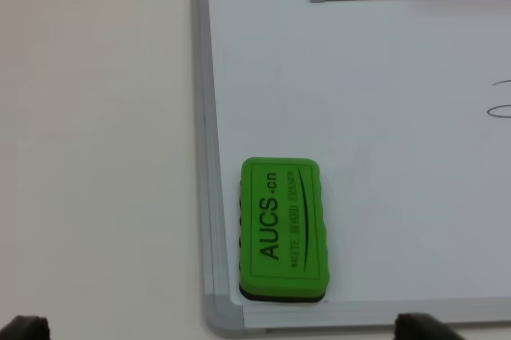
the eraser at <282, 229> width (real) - 5.8 centimeters
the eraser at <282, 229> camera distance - 40.4 centimeters
